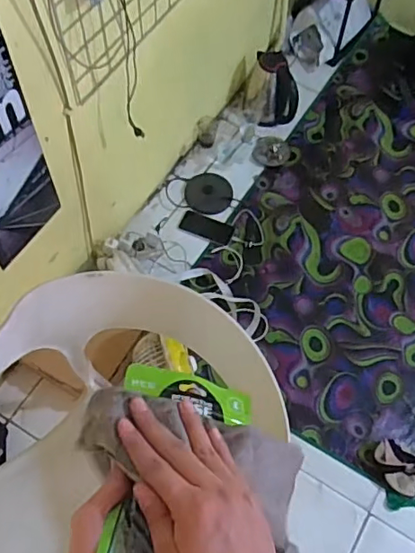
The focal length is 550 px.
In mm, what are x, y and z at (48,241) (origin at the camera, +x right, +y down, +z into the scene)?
(-379, -81, 1317)

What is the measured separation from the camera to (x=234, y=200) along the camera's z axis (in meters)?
1.718

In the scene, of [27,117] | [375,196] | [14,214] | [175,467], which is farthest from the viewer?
[375,196]

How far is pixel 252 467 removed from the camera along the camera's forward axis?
1.385ft

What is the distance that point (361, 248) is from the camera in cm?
164.7

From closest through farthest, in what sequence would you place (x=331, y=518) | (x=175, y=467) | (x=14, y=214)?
1. (x=175, y=467)
2. (x=14, y=214)
3. (x=331, y=518)

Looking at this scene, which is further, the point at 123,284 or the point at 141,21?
the point at 141,21

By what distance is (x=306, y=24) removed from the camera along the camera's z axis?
193.4 cm

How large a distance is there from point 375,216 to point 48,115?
104.7 centimetres

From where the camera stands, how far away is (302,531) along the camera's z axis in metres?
1.249

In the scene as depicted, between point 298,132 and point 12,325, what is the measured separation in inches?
52.31

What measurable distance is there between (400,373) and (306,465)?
14.98 inches

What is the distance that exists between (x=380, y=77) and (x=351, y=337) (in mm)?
974

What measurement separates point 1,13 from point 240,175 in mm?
978

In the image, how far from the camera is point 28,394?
140.1 cm

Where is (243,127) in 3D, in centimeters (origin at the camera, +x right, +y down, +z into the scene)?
(11.5, -46.7, 177.0)

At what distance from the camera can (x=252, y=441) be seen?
0.429 meters

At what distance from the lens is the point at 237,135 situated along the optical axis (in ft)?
5.910

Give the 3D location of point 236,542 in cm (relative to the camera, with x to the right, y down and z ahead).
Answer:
(1.9, 16.9, 33.9)

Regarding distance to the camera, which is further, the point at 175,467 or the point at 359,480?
the point at 359,480

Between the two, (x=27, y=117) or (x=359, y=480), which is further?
(x=359, y=480)

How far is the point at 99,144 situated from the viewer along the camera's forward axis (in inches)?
51.56

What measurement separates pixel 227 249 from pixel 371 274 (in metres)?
0.428
